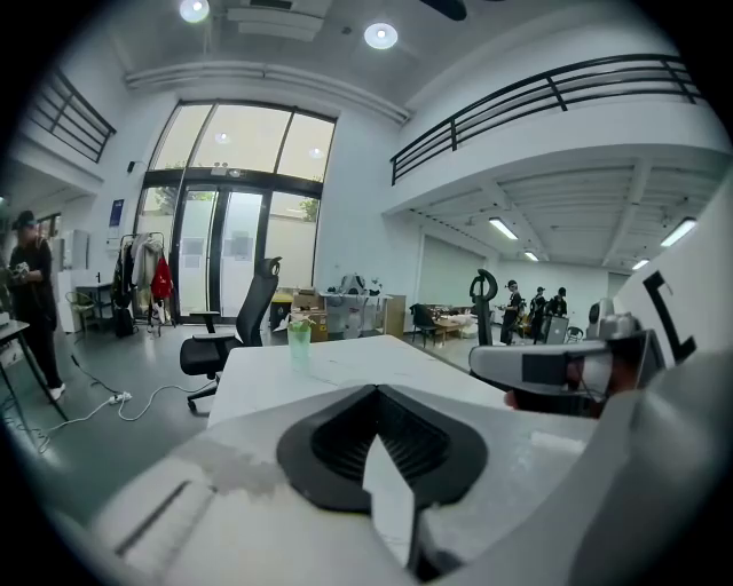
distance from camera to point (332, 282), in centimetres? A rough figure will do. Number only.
303

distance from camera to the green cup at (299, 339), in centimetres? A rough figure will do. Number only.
52

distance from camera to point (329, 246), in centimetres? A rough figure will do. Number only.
289

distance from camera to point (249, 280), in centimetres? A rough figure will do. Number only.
263

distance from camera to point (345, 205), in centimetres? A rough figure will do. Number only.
288

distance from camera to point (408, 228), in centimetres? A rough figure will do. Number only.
351

